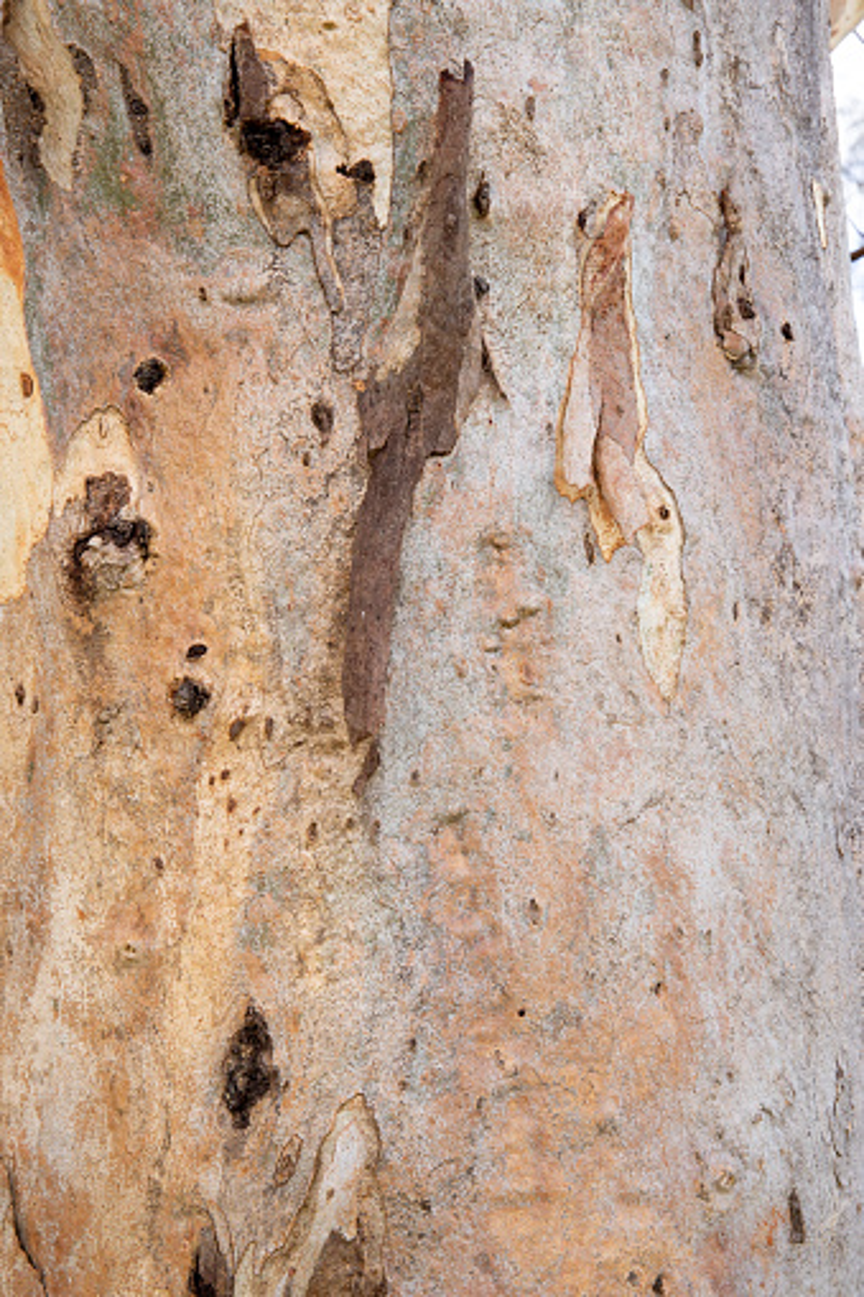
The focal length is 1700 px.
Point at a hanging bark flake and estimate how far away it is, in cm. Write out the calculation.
Pixel: (409, 406)
Endpoints: (352, 737), (470, 64)
Size in pixels = √((470 − 352)² + (737 − 64)²) = 683 px
Physical size ≈ 35.0 cm
Depth = focal length × physical size / size in pixels = 1700 × 35.0 / 683 = 87.1 cm
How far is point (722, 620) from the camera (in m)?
0.92
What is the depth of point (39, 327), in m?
0.89
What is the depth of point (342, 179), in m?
0.88
